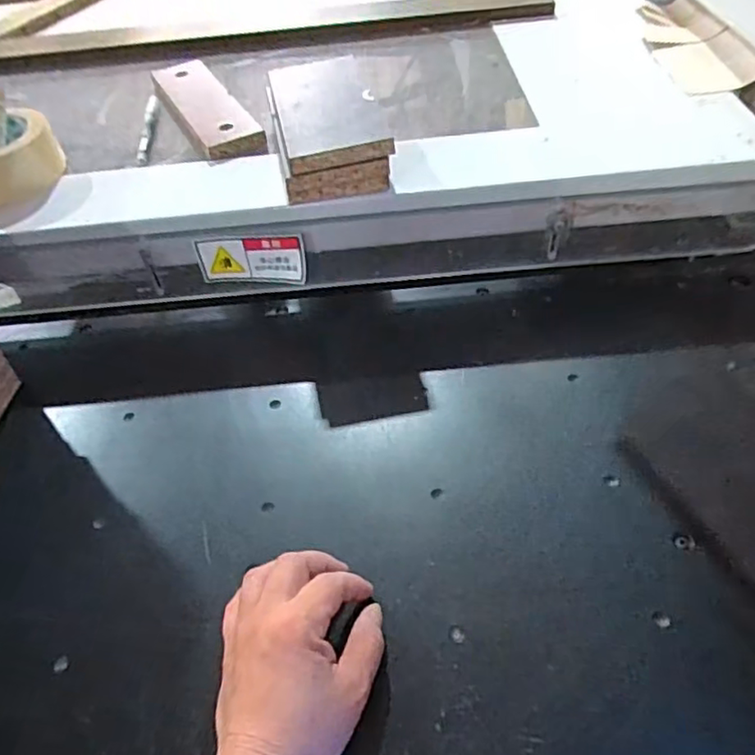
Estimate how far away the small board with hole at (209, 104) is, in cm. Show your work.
Edge pixels: (165, 68), (243, 156)
Actual span ≈ 13.1 cm
Span in the image = √((243 − 165)² + (156 − 68)²) = 118 px
Focal length ≈ 640 px
Distance = focal length × actual span ÷ span in the image = 640 × 13.1 ÷ 118 = 71.1 cm
